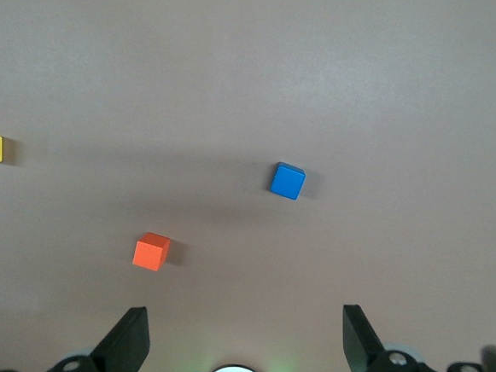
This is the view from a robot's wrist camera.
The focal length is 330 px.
How far should the hand move laterally to line up with the blue block? No need to be exact. Don't use digits.
Answer: Right two inches.
What is the projected distance from the fingertips to the blue block along the approach direction? No need to be exact. Don't use digits.
Answer: Sixteen inches.
